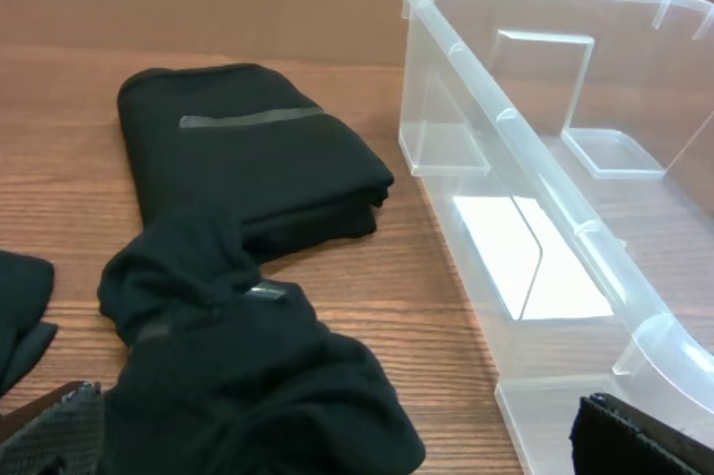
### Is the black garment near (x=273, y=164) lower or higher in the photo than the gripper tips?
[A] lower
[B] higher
[B] higher

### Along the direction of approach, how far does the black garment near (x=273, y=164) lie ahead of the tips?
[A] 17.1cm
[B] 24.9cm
[B] 24.9cm

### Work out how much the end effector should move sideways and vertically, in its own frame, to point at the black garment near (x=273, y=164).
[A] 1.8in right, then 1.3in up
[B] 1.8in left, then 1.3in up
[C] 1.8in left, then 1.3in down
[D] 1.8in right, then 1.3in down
[C] 1.8in left, then 1.3in down

